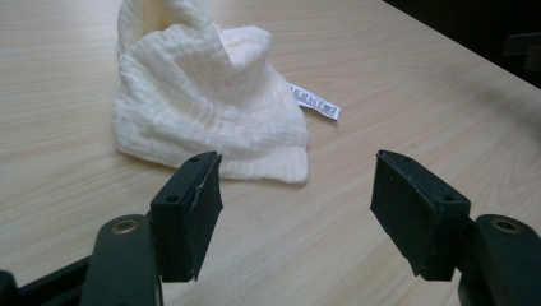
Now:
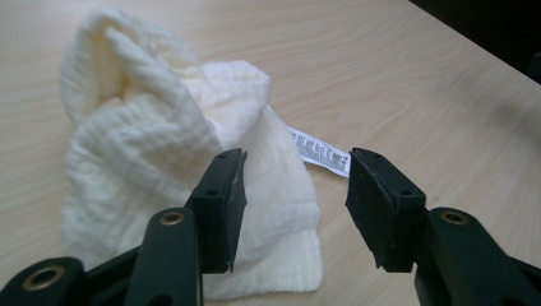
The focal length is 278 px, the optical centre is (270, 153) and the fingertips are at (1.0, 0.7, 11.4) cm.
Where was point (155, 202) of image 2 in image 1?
[181, 97]
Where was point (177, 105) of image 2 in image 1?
[201, 27]
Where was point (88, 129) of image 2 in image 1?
[138, 44]
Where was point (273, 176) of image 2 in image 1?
[272, 109]
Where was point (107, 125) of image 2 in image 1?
[151, 40]
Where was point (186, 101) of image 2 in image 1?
[208, 25]
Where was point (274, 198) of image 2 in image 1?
[272, 119]
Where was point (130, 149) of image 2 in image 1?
[167, 54]
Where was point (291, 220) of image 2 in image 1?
[284, 133]
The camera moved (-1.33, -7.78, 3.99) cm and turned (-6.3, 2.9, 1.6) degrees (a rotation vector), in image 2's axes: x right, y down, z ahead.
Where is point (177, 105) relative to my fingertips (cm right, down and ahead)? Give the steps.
Same point in image 1: (201, 27)
Lens distortion: small
With the camera's turn undone = (201, 27) rotated by (6.3, -2.9, -1.6) degrees = (177, -12)
Disparity in y = -12 − 105 = -117 px
Pixels from centre = -12 − 153 = -165 px
Depth = (focal length × move down − pixels from centre × move ahead) / disparity = (278 × (-7.78) − (-165) × 3.99) / (-117) = (-2162.84 − (-658.35)) / (-117) = -1504.49 / (-117) = 12.9 cm
Right of the camera = (x − centre x) × depth / focal length = (177 − 270) × 12.9 / 278 = -4.3 cm
Down from the camera = (y − centre y) × depth / focal length = (105 − 153) × 12.9 / 278 = -2.2 cm
From the fingertips = (right, down, depth) − fingertips = (-4.3, -2.2, 12.9) − (1.0, 0.7, 11.4) = (-5.3, -2.9, 1.5) cm
Would closing now pinch that exact spot? no
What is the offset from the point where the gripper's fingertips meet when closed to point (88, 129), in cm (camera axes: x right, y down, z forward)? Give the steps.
Same point in image 1: (138, 44)
Lens distortion: small
With the camera's turn undone = (138, 44) rotated by (6.3, -2.9, -1.6) degrees = (109, 8)
Disparity in y = 8 − 129 = -121 px
Pixels from centre = 8 − 153 = -145 px
Depth = (focal length × move down − pixels from centre × move ahead) / disparity = (278 × (-7.78) − (-145) × 3.99) / (-121) = (-2162.84 − (-578.55)) / (-121) = -1584.29 / (-121) = 13.1 cm
Right of the camera = (x − centre x) × depth / focal length = (88 − 270) × 13.1 / 278 = -8.6 cm
Down from the camera = (y − centre y) × depth / focal length = (129 − 153) × 13.1 / 278 = -1.1 cm
From the fingertips = (right, down, depth) − fingertips = (-8.6, -1.1, 13.1) − (1.0, 0.7, 11.4) = (-9.6, -1.8, 1.7) cm
Would closing now pinch that exact spot? no
